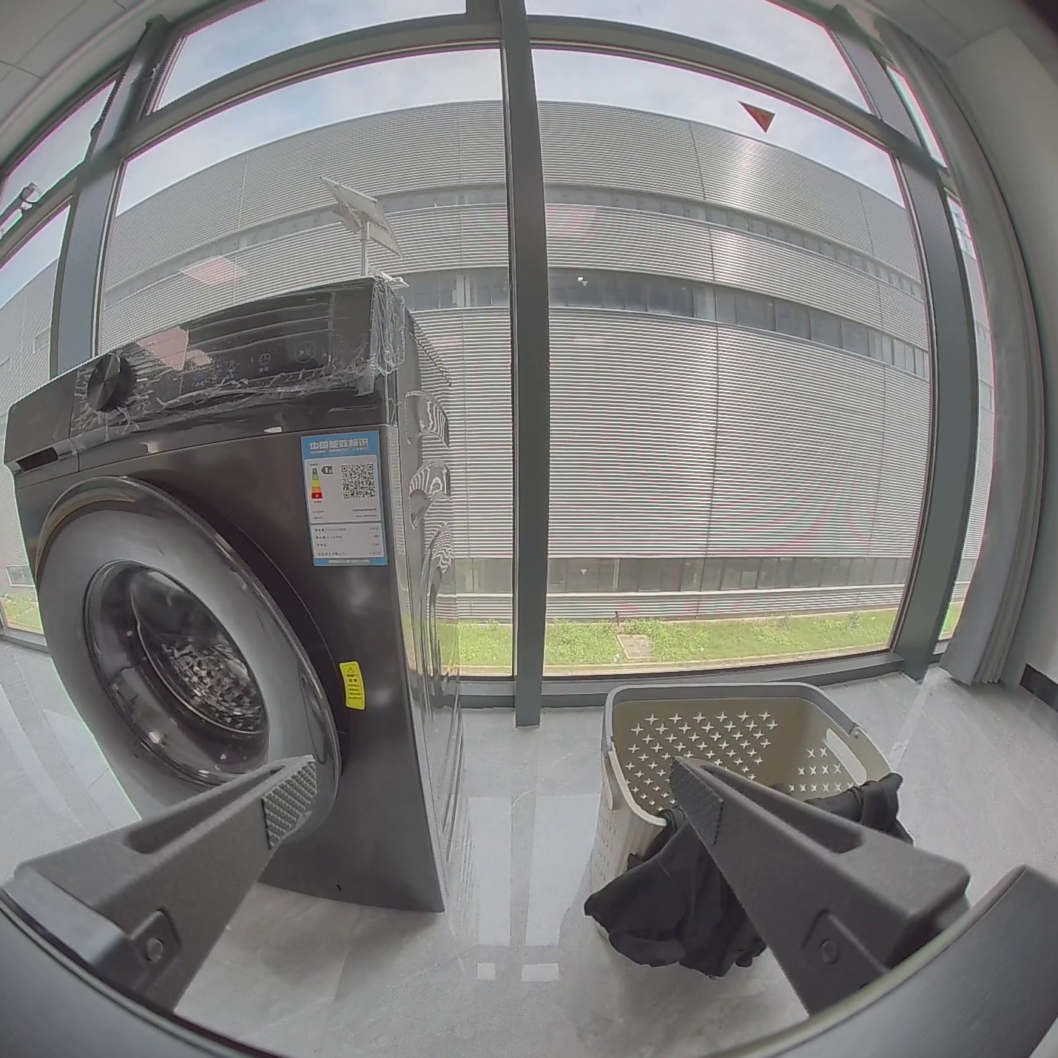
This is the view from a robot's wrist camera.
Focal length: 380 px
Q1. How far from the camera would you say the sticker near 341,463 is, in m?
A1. 0.290 m

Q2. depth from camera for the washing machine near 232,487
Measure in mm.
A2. 297 mm

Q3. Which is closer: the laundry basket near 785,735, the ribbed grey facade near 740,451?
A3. the laundry basket

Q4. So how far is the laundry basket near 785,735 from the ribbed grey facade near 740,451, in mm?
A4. 723 mm

